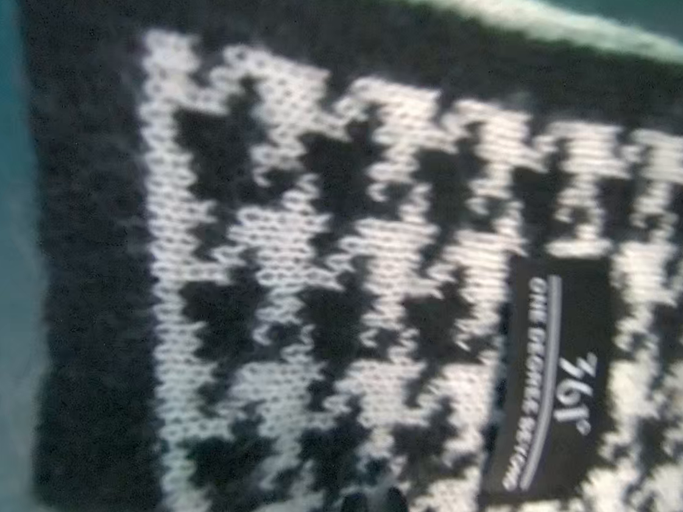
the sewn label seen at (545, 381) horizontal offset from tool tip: 1.7 inches right
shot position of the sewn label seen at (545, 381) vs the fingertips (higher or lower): higher
